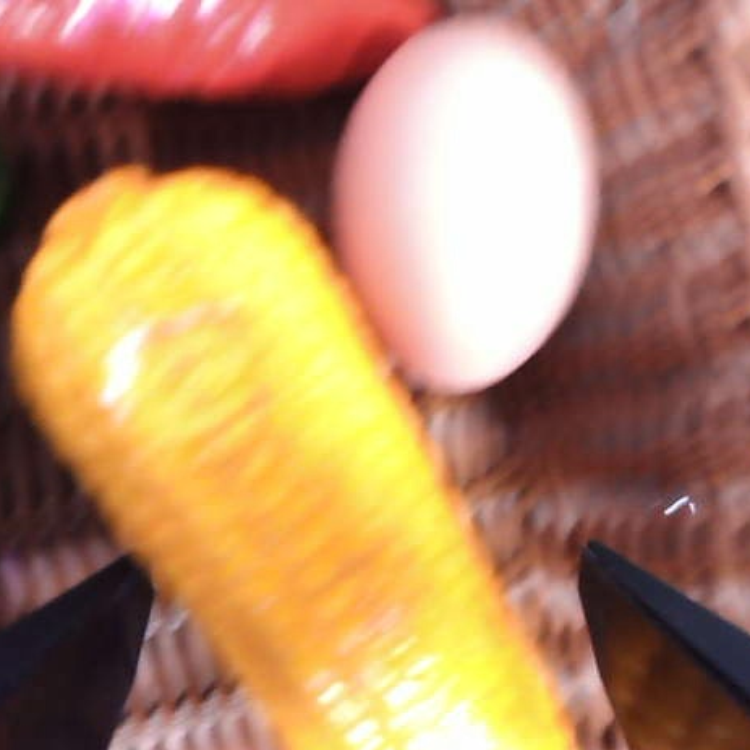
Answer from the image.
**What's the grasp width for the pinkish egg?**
1.8 inches.

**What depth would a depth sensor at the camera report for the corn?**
4.0 inches.

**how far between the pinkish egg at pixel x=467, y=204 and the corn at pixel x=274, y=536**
2.4 inches.

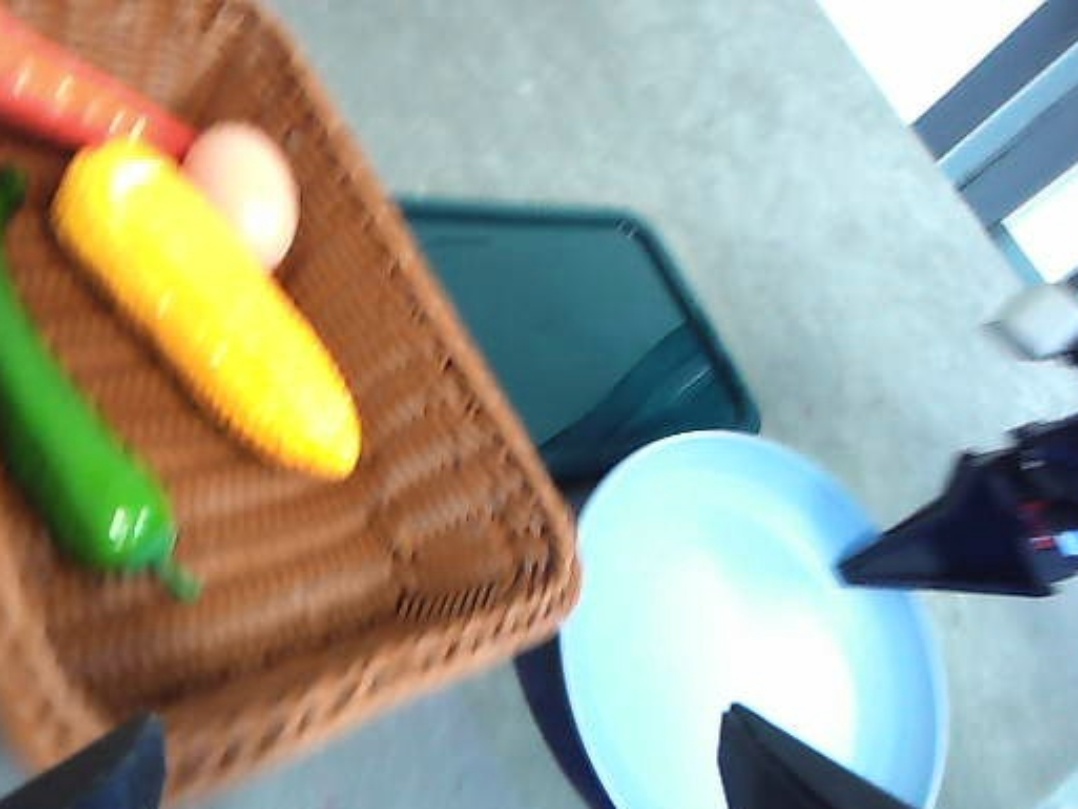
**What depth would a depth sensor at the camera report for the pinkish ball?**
14.2 inches.

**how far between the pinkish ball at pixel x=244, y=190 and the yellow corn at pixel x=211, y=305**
2.7 inches.

